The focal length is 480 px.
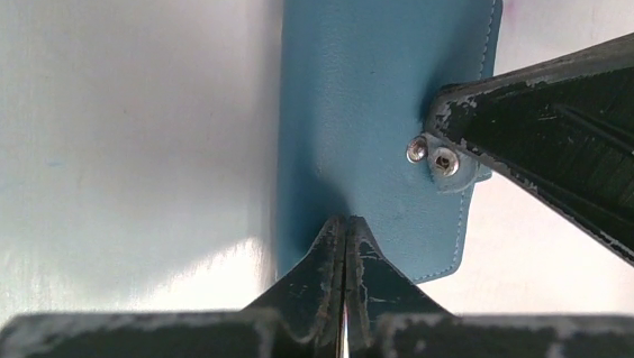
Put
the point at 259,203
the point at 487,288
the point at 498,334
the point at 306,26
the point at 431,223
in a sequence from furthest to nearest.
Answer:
the point at 487,288 > the point at 431,223 > the point at 259,203 > the point at 306,26 > the point at 498,334

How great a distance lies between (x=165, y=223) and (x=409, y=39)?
8.5 cm

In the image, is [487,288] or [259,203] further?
[487,288]

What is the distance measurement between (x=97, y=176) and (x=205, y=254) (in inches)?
1.48

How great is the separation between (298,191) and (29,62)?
7.1 cm

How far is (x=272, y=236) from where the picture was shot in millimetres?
151

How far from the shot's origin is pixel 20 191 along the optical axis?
0.371ft

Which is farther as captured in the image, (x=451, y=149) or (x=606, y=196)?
(x=451, y=149)

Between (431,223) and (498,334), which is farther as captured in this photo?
(431,223)

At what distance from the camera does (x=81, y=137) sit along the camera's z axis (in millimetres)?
115

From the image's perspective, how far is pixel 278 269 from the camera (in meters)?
0.153

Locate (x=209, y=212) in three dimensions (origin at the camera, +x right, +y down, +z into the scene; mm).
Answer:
(-30, 9, 138)

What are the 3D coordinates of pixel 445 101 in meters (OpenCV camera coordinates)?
(0.038, -0.023, 0.141)

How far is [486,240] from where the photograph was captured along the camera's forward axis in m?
0.208

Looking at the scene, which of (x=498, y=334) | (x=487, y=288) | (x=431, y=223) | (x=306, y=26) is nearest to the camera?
(x=498, y=334)

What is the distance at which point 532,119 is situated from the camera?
0.428 feet

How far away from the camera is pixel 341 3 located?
4.93 inches

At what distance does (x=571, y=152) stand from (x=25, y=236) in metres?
0.140

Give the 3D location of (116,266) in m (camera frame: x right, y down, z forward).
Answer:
(-0.052, 0.023, 0.130)

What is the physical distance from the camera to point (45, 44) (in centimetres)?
10.5

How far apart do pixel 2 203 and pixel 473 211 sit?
15.9 cm

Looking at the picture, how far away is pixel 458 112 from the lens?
0.140 m
